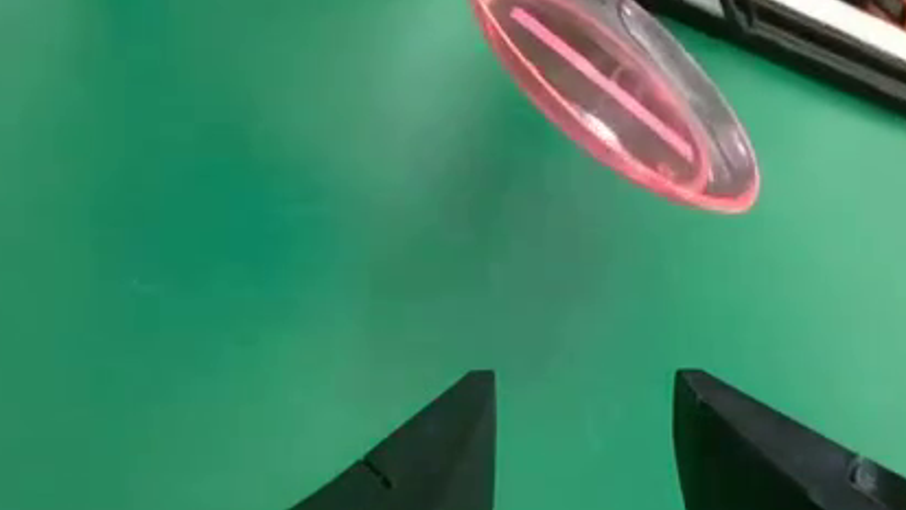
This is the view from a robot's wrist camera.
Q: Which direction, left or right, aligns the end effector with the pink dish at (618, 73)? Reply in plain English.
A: With respect to the fingers, the pink dish at (618, 73) is located on the right.
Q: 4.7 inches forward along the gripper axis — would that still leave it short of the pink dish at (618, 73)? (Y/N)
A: Y.
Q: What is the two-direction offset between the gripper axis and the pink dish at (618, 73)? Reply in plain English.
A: In the end effector's frame, pointing the fingers straight at the pink dish at (618, 73) calls for a shift of 1.2 inches right and 1.2 inches up.
